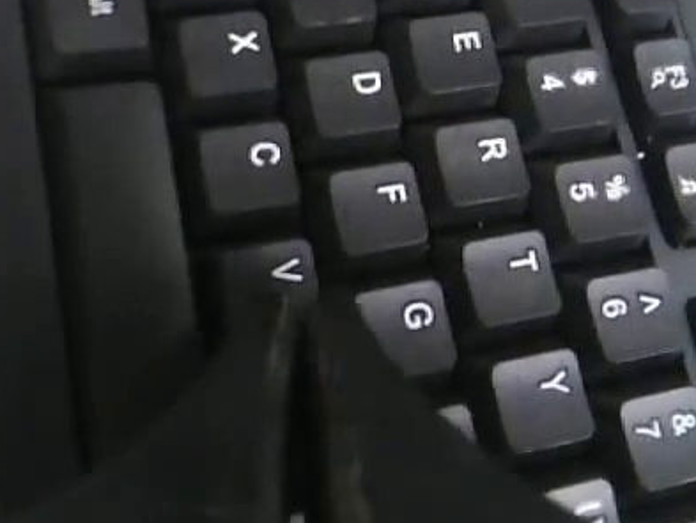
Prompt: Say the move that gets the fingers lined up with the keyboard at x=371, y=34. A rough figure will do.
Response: Just 0.01 meters right and 0.04 meters up.

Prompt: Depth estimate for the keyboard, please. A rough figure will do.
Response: 0.15 meters or so.

